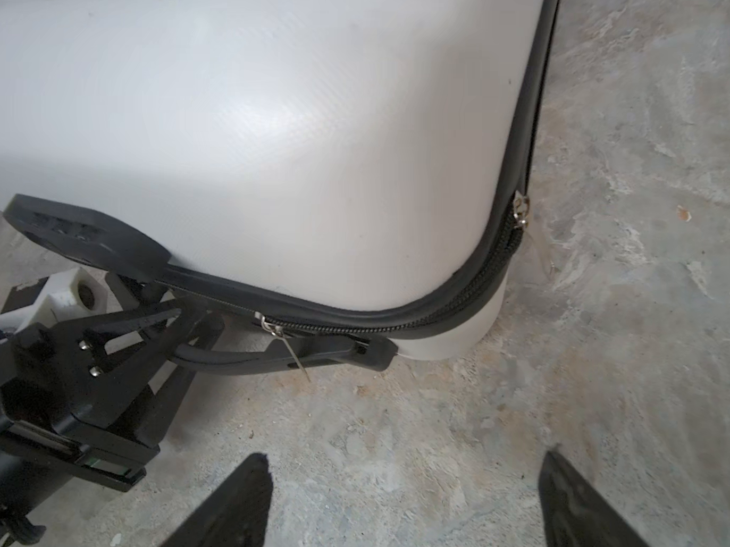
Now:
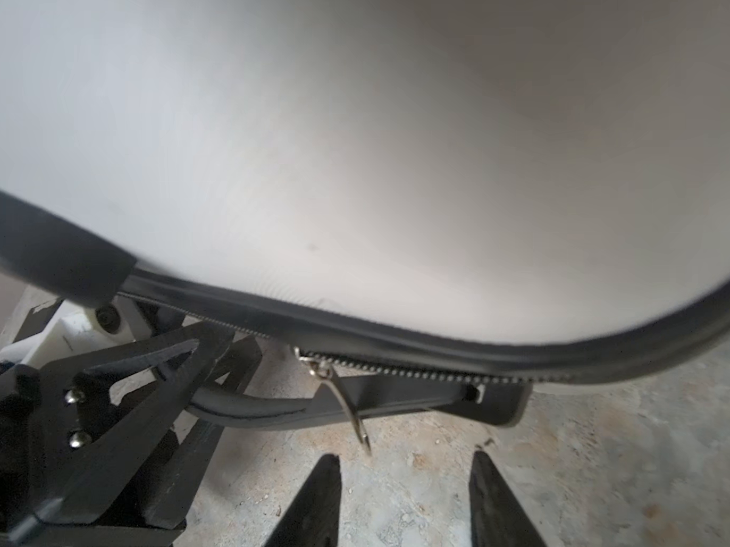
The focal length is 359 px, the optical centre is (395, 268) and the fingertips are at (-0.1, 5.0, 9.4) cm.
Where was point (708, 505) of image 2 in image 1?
[531, 401]
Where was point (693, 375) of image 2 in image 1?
[532, 328]
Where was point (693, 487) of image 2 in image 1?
[525, 392]
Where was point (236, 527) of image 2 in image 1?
[214, 450]
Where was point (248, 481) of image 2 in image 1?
[224, 416]
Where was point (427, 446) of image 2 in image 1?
[367, 380]
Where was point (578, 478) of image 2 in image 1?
[463, 392]
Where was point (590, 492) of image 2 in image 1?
[469, 400]
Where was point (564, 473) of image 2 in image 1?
[455, 390]
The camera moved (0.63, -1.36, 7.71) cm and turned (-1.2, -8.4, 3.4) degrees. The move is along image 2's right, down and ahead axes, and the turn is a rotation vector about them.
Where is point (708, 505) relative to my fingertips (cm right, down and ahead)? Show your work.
Match in image 1: (531, 401)
Lens distortion: small
With the camera's turn undone = (531, 401) rotated by (1.2, 8.4, -3.4) degrees = (602, 391)
Parallax in y = 391 - 505 = -114 px
Pixels from centre = 391 - 268 = 123 px
Depth = (focal length · move down - pixels from centre · move ahead) / parallax = (359 · (-1.36) - 123 · 7.71) / (-114) = (-488.24 - 948.33) / (-114) = -1436.57 / (-114) = 12.6 cm
Right of the camera ≈ 11.1 cm
Down from the camera ≈ 7.8 cm
From the fingertips = (right, down, depth) - fingertips = (11.1, 7.8, 12.6) - (-0.1, 5.0, 9.4) = (11.2, 2.8, 3.2) cm
Would closing now pinch that exact spot? no
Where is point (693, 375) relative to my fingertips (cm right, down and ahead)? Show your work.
Match in image 1: (532, 328)
Lens distortion: small
With the camera's turn undone = (532, 328) rotated by (1.2, 8.4, -3.4) degrees = (599, 314)
Parallax in x = 599 - 693 = -94 px
Pixels from centre = 599 - 395 = 204 px
Depth = (focal length · move right - pixels from centre · move ahead) / parallax = (359 · 0.63 - 204 · 7.71) / (-94) = (226.17 - 1572.84) / (-94) = -1346.67 / (-94) = 14.3 cm
Right of the camera ≈ 11.9 cm
Down from the camera ≈ 4.0 cm
From the fingertips = (right, down, depth) - fingertips = (11.9, 4.0, 14.3) - (-0.1, 5.0, 9.4) = (12.0, -1.0, 4.9) cm
Would closing now pinch that exact spot? no
